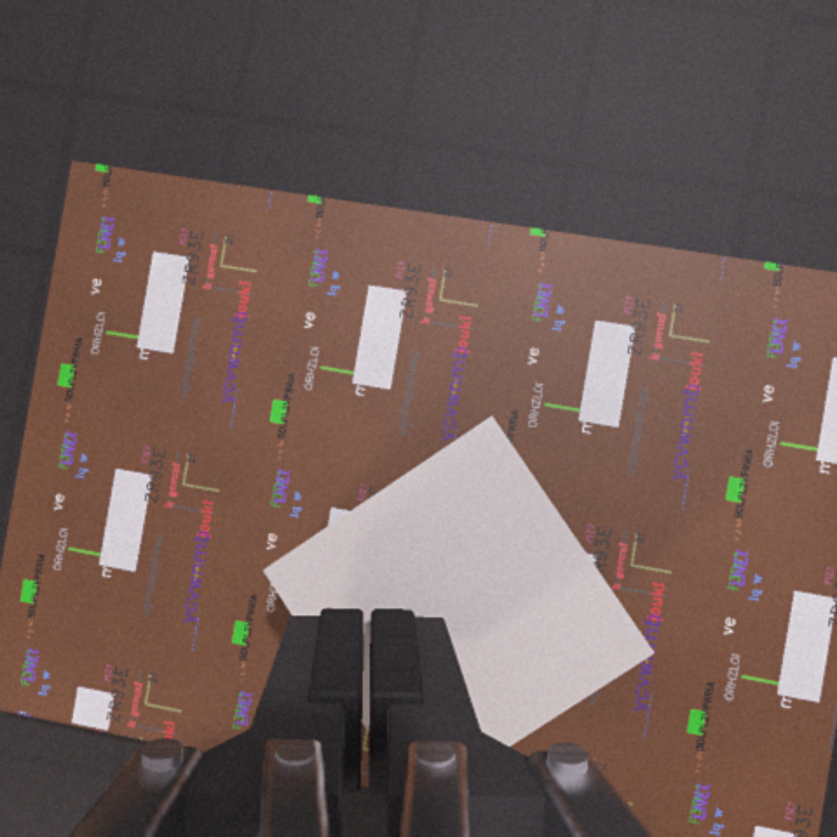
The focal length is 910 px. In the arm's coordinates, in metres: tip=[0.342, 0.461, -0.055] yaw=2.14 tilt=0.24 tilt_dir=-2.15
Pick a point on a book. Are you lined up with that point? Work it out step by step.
Book: at (370, 363)
Going straight down, the gripper lands at: (371, 639)
Gap right in the image ~ -0.005 m
Gap up in the image ~ 0.052 m
Image right, in the arm's axes = (cos(yaw), sin(yaw)) = (cos(2.14), sin(2.14)) = (-0.539, 0.842)
Image up, in the arm's axes = (-sin(yaw), cos(yaw)) = (-0.842, -0.539)
Move = gap right * image right + gap up * image up = -0.005 * (-0.539, 0.842) + 0.052 * (-0.842, -0.539) = (-0.041, -0.032) m
New position = tip + move = (0.342, 0.461) + (-0.041, -0.032) = (0.301, 0.429) m
Distance to move = sqrt((-0.041)**2 + (-0.032)**2) = 0.052 m
Lined up (within 0.02 m)? 0.052 >= 0.02, so no
